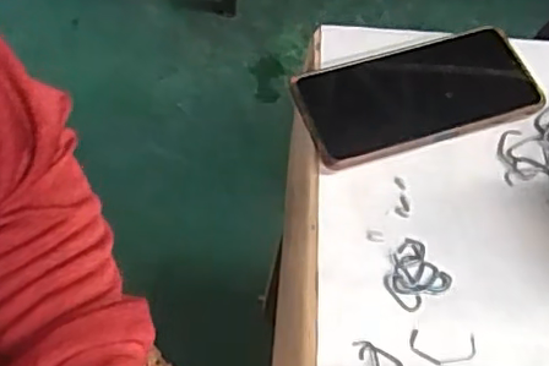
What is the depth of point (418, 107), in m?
0.490
